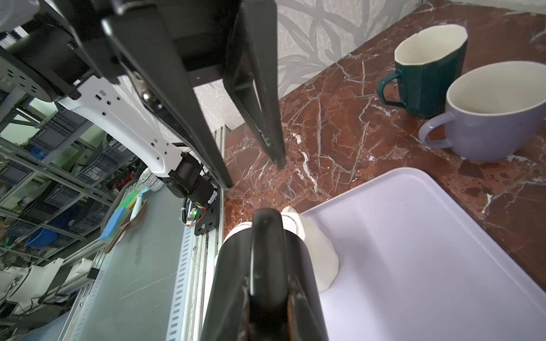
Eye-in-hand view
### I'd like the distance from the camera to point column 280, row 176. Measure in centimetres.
45.9cm.

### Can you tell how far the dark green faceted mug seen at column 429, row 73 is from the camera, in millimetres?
289mm.

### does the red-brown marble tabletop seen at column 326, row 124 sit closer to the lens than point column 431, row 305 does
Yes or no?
No.

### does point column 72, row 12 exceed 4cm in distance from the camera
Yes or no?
Yes.

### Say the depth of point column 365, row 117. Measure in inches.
17.0in.

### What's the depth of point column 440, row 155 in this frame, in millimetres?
313mm.

